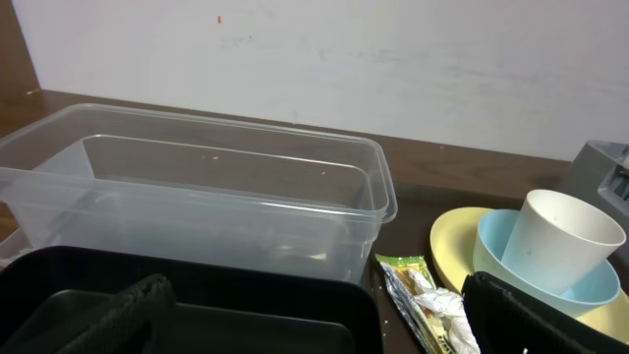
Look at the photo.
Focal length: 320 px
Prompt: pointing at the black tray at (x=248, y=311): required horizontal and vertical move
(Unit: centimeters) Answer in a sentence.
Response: Correction is 5.6 cm to the left and 14.2 cm down.

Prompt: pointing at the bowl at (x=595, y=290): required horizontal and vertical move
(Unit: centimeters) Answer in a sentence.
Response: Correction is 24.2 cm to the right and 13.6 cm down.

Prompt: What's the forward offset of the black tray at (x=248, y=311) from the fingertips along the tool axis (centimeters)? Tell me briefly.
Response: About 11.7 cm, forward only.

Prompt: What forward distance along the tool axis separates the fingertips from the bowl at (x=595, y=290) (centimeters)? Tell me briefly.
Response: 13.3 cm more.

